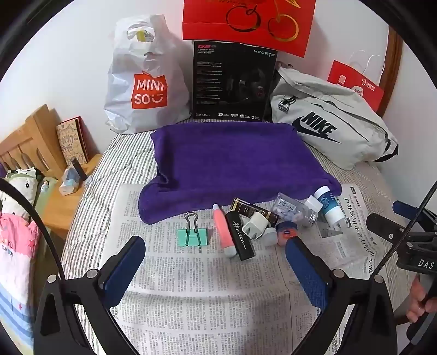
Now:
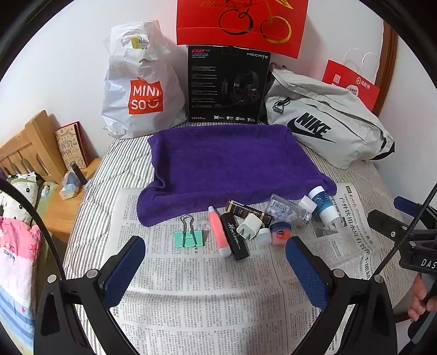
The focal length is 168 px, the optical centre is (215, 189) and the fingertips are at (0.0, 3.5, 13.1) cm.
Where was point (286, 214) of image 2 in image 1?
[292, 213]
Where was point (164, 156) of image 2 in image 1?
[168, 152]
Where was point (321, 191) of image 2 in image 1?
[327, 191]
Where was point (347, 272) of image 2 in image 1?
[349, 272]
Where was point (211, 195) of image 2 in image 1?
[216, 192]
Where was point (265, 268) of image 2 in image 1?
[271, 269]
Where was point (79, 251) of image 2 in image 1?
[77, 249]
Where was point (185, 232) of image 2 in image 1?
[188, 230]
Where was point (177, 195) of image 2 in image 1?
[181, 191]
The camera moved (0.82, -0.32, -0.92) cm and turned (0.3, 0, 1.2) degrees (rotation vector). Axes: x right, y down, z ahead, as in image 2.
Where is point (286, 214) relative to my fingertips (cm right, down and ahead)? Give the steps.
Match in image 1: (292, 213)
Lens distortion: small
Corrected for the turn = (292, 213) rotated by (-0.3, 0, -1.2) degrees = (293, 212)
Disparity in x = 293 - 286 = 7 px, too small to triangulate
Depth ≈ 25.7 cm
Right of the camera ≈ 11.5 cm
Down from the camera ≈ 4.1 cm
Offset = (right, down, depth) - fingertips = (11.5, 4.1, 25.7) - (0.0, 3.5, 13.1) = (11.5, 0.6, 12.6) cm
If I closed now, would that point be between the fingertips? no
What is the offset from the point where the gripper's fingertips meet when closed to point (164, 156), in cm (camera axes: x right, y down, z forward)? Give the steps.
Match in image 1: (168, 152)
Lens distortion: small
Corrected for the turn = (168, 152) rotated by (-0.3, 0, -1.2) degrees = (167, 154)
Disparity in x = 167 - 164 = 3 px, too small to triangulate
Depth ≈ 33.9 cm
Right of the camera ≈ -10.8 cm
Down from the camera ≈ -7.0 cm
Offset = (right, down, depth) - fingertips = (-10.8, -7.0, 33.9) - (0.0, 3.5, 13.1) = (-10.8, -10.5, 20.8) cm
If I closed now, would that point be between the fingertips? no
